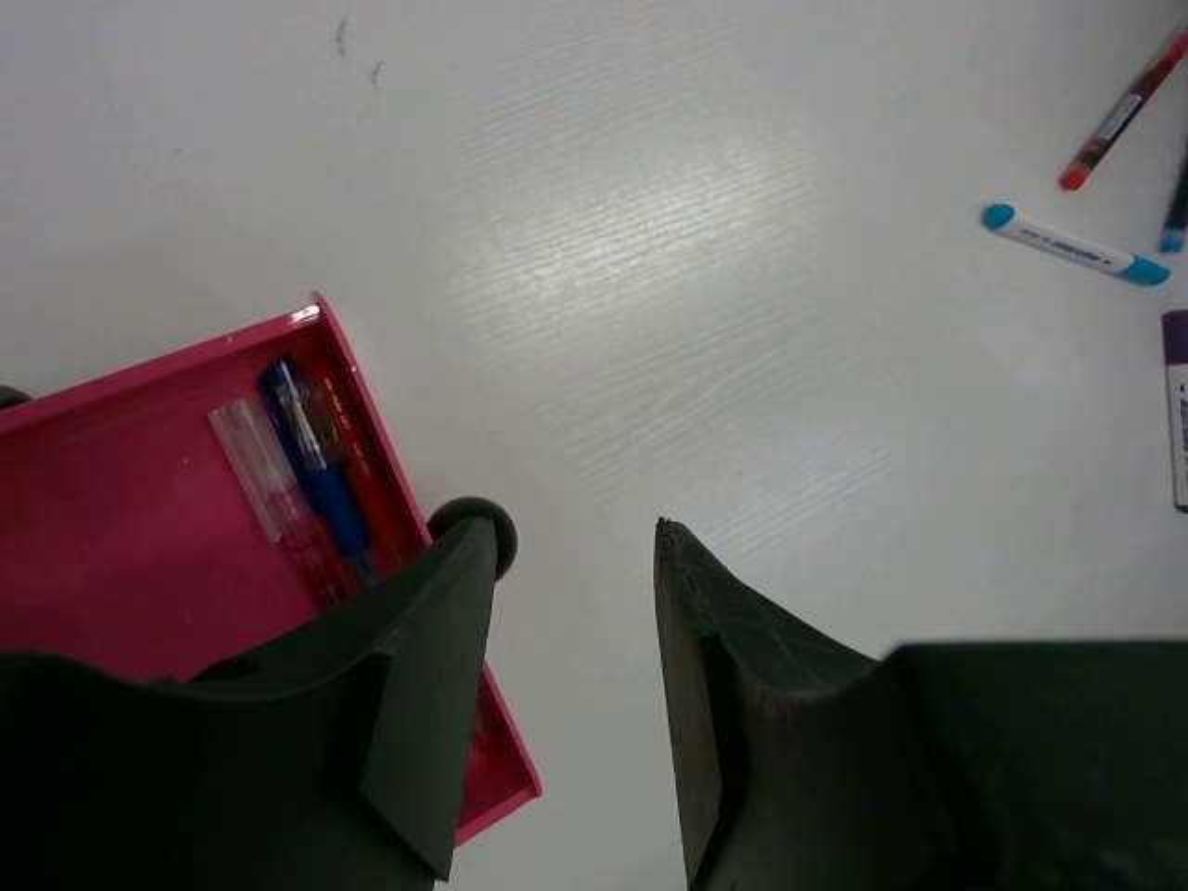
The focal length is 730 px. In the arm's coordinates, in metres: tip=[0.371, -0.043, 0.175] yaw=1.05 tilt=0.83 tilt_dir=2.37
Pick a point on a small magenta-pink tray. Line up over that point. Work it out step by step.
Small magenta-pink tray: pixel (145, 574)
Spot straight below the gripper: (482, 462)
Error right in the picture ≈ -0.106 m
Error up in the picture ≈ -0.023 m
Picture right, in the arm's axes = (cos(yaw), sin(yaw)) = (cos(1.05), sin(1.05)) = (0.498, 0.867)
Picture up, in the arm's axes = (-sin(yaw), cos(yaw)) = (-0.867, 0.498)
Move = error right · picture right + error up · picture up = -0.106 · (0.498, 0.867) + (-0.023) · (-0.867, 0.498) = (-0.033, -0.103) m
Goal = tip + move = (0.371, -0.043) + (-0.033, -0.103) = (0.338, -0.146) m
Distance to move = √((-0.033)² + (-0.103)²) = 0.108 m
Lined up already (within 0.02 m)? 0.108 ≥ 0.02, so no
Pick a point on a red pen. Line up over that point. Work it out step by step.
Red pen: pixel (1107, 134)
Spot straight below the gripper: (482, 462)
Error right in the picture ≈ 0.327 m
Error up in the picture ≈ 0.162 m
Picture right, in the arm's axes = (cos(yaw), sin(yaw)) = (cos(1.05), sin(1.05)) = (0.498, 0.867)
Picture up, in the arm's axes = (-sin(yaw), cos(yaw)) = (-0.867, 0.498)
Move = error right · picture right + error up · picture up = 0.327 · (0.498, 0.867) + 0.162 · (-0.867, 0.498) = (0.022, 0.364) m
Goal = tip + move = (0.371, -0.043) + (0.022, 0.364) = (0.393, 0.321) m
Distance to move = √(0.022² + 0.364²) = 0.365 m
Lined up already (within 0.02 m)? 0.365 ≥ 0.02, so no
